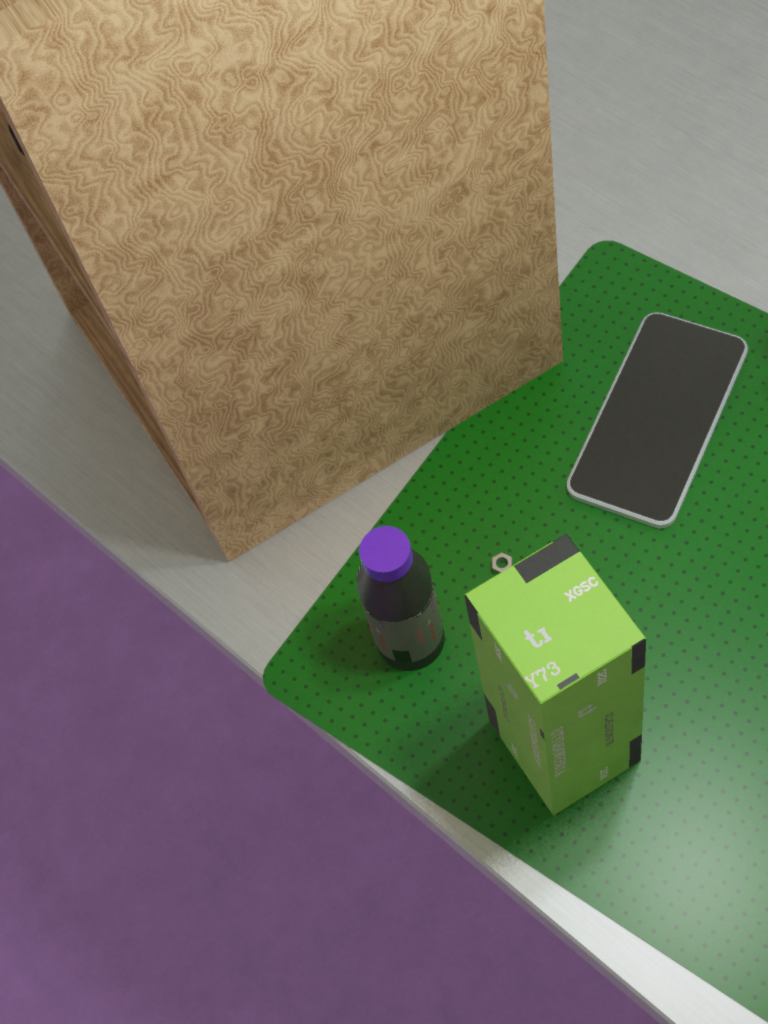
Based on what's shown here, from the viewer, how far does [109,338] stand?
3.804 feet

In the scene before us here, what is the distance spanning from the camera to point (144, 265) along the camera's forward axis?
2.651 ft

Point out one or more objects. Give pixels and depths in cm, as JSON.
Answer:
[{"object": "box", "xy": [560, 672], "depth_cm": 80.6}]

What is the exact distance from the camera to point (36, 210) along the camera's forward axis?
3.017 feet

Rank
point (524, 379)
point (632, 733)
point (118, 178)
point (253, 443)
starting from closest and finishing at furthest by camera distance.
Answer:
1. point (118, 178)
2. point (632, 733)
3. point (253, 443)
4. point (524, 379)

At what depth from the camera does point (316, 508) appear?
1089 millimetres

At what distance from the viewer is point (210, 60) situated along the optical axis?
72.7 cm

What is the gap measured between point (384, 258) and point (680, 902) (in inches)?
16.42

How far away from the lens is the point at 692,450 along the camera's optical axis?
106.5 centimetres

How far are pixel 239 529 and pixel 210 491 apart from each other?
6.1cm

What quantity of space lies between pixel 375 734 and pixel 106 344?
1.190 feet

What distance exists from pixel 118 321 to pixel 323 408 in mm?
200

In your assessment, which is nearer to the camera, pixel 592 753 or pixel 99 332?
pixel 592 753

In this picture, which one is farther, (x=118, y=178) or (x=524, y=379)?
(x=524, y=379)

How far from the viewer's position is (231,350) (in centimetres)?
90.2

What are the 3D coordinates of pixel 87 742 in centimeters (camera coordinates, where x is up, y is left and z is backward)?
(-26.4, 34.0, -181.1)

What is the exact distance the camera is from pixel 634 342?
3.644 feet

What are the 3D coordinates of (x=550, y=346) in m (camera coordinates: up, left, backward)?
(0.115, -0.116, -1.096)
